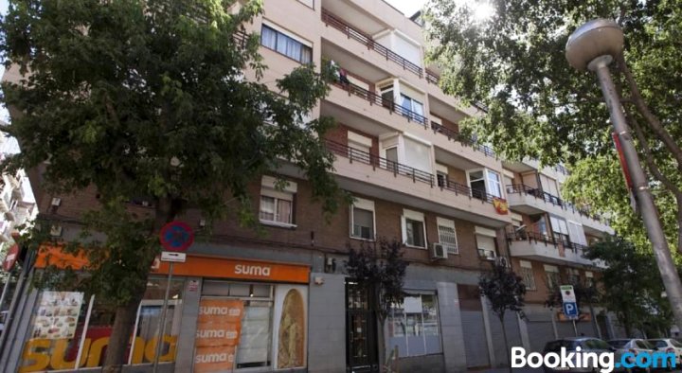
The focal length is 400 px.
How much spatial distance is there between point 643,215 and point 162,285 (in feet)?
34.0

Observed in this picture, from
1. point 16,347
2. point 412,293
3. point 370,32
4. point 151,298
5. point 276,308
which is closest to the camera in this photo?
point 16,347

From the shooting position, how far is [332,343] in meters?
12.6

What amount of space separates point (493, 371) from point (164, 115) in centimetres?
1598

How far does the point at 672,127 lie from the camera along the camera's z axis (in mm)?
12320

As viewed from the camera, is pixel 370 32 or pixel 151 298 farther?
pixel 370 32

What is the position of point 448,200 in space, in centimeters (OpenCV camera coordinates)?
(472, 60, 1750)

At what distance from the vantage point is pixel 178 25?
6852 mm

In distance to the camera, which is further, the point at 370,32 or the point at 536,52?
the point at 370,32

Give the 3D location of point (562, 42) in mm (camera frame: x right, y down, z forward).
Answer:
(6278, -4100, 11320)

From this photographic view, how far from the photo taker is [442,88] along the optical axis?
46.3 feet

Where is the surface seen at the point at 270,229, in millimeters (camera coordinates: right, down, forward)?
(-2237, 1366, 12641)

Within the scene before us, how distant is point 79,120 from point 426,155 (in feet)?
46.8

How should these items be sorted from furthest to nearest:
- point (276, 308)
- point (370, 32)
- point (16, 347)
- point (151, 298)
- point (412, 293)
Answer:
point (370, 32) > point (412, 293) > point (276, 308) > point (151, 298) > point (16, 347)

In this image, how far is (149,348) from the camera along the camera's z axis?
32.1 feet

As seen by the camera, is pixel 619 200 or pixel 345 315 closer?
pixel 345 315

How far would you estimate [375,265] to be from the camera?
1295 centimetres

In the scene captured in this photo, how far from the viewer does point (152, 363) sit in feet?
31.7

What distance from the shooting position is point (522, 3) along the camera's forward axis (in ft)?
37.5

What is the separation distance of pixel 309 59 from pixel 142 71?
361 inches

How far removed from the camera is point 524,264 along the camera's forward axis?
2247cm

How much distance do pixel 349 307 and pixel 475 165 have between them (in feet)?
35.8

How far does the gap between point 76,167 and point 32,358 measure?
15.5 feet
